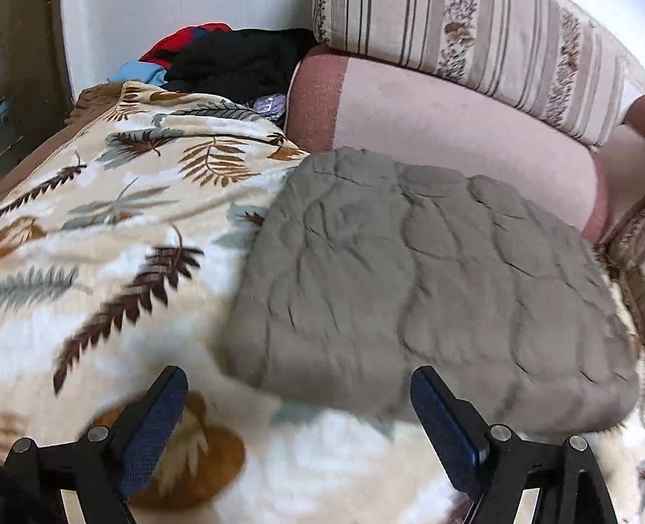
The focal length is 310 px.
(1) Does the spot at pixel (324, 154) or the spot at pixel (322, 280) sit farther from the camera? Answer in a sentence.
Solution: I think the spot at pixel (324, 154).
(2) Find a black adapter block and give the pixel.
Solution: This image doesn't seem to have a black adapter block in it.
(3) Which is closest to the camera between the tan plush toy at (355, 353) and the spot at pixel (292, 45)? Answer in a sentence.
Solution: There isn't a tan plush toy in this view.
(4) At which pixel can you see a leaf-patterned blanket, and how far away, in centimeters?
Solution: (69, 271), 27.1 cm
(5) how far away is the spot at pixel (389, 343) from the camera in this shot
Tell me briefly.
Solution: Estimated at 19.9 cm.
